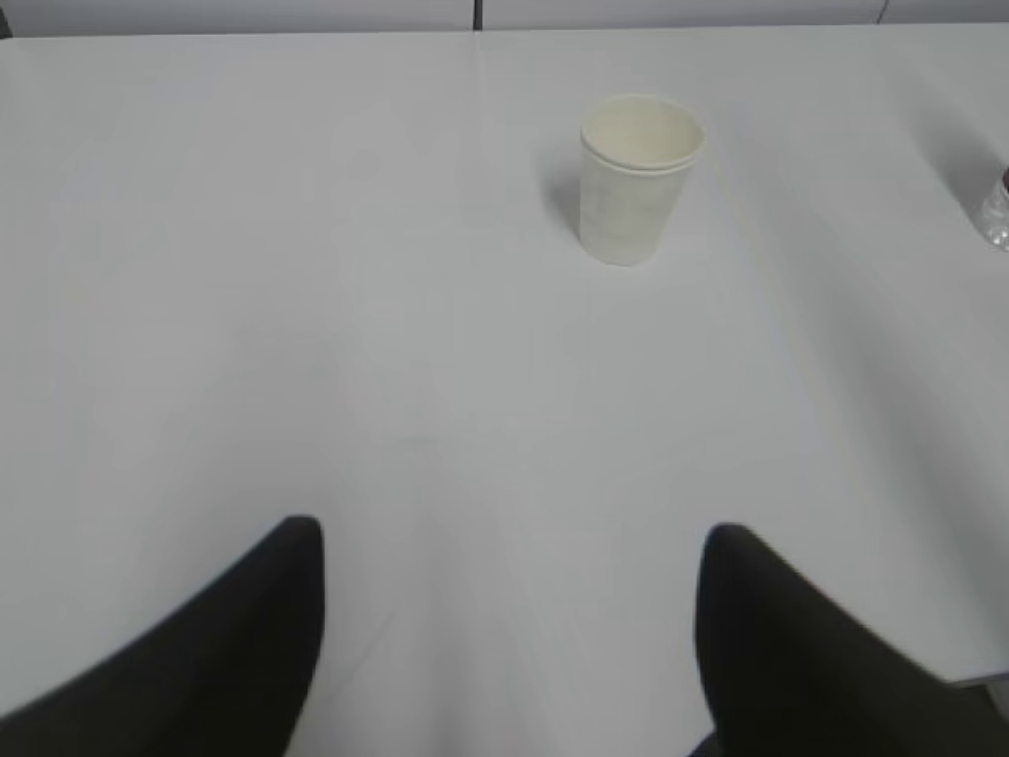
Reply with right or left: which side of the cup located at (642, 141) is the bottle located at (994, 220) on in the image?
Right.
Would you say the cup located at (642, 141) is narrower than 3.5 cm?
No.
